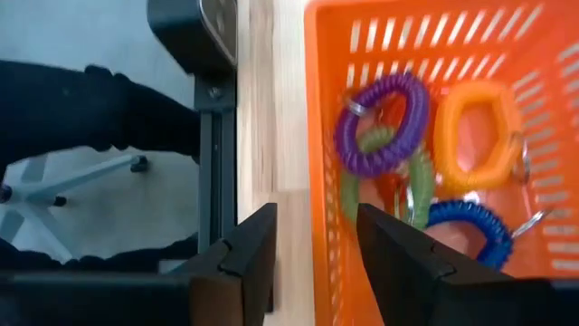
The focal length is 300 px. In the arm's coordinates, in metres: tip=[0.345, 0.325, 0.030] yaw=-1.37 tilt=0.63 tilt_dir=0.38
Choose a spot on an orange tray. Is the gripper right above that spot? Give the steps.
Orange tray: pixel (322, 136)
Where the gripper would land: (317, 214)
Gap right in the picture ≈ 0.003 m
Gap up in the picture ≈ 0.025 m
Picture right, in the arm's axes = (cos(yaw), sin(yaw)) = (cos(-1.37), sin(-1.37)) = (0.199, -0.980)
Picture up, in the arm's axes = (-sin(yaw), cos(yaw)) = (0.980, 0.199)
Move = gap right × picture right + gap up × picture up = 0.003 × (0.199, -0.980) + 0.025 × (0.980, 0.199) = (0.025, 0.002) m
Goal = tip + move = (0.345, 0.325) + (0.025, 0.002) = (0.370, 0.327) m
Length of the move = √(0.025² + 0.002²) = 0.025 m
Lined up (within 0.02 m)? 0.025 ≥ 0.02, so no
